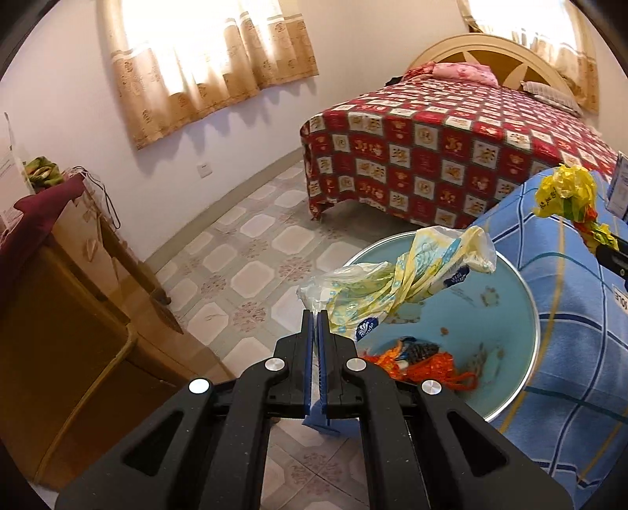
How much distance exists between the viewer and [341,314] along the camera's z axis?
134mm

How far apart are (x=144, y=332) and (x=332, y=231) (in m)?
1.027

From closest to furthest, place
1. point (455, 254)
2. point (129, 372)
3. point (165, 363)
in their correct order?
point (455, 254)
point (129, 372)
point (165, 363)

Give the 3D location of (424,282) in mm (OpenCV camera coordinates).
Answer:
(66, 15, 134)

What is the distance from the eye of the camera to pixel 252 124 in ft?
4.960

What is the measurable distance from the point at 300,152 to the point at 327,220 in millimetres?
987

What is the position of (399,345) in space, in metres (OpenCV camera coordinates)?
(0.138, 0.142, 0.356)

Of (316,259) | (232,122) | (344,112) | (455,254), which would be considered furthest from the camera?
(232,122)

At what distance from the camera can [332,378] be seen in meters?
0.075

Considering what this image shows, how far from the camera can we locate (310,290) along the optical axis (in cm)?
13.8

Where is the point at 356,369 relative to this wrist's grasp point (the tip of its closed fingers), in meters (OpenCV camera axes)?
(0.014, 0.003, -0.056)

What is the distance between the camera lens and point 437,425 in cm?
4.7

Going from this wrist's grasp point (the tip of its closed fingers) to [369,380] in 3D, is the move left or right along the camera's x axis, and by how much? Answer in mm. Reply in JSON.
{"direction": "right", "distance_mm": 18}

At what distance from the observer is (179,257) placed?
1.379 meters

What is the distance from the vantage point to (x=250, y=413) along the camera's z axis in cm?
5.5

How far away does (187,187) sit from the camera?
1.338 meters

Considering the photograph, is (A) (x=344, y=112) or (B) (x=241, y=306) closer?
(A) (x=344, y=112)

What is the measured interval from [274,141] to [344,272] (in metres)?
1.857

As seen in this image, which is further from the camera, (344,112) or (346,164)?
(346,164)

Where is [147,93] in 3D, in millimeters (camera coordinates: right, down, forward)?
(-882, -870, 821)

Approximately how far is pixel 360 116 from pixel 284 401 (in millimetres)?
884

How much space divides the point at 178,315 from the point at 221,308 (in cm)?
25.9

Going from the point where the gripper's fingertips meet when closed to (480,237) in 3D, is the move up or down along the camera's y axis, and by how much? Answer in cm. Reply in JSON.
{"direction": "up", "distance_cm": 4.8}

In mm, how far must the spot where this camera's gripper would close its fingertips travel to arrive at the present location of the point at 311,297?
13

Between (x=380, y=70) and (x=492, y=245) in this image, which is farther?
(x=380, y=70)

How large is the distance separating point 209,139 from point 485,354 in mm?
1660

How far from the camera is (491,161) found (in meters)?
0.534
